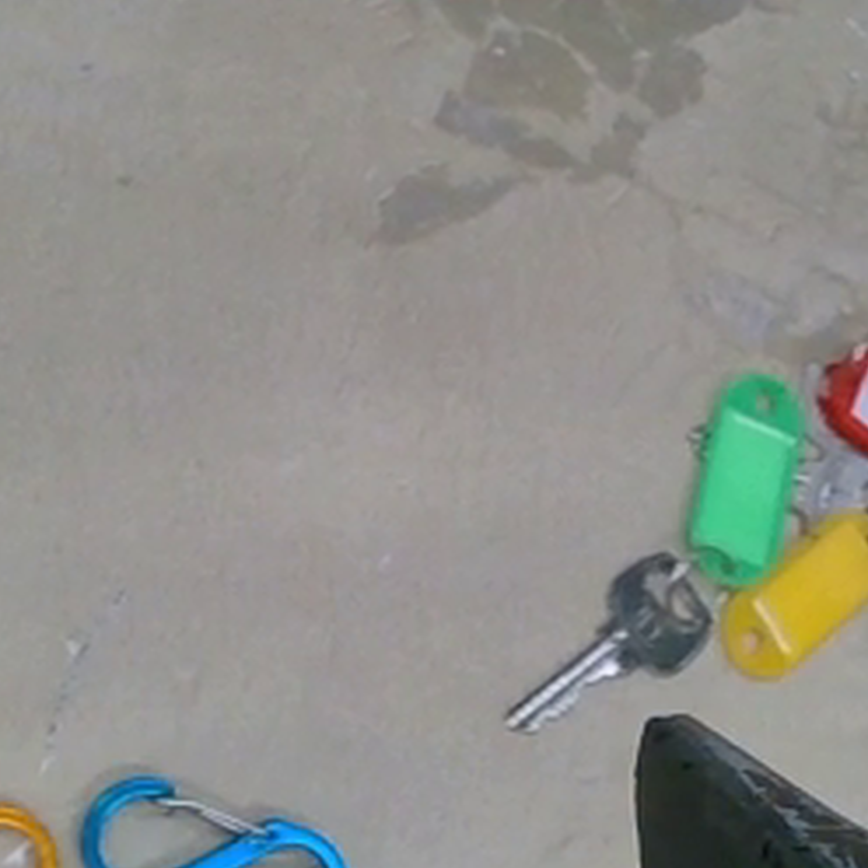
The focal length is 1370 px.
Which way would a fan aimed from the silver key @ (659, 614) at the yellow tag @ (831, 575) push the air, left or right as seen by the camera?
right

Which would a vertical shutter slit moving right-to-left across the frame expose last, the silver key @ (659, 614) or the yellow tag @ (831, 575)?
the silver key

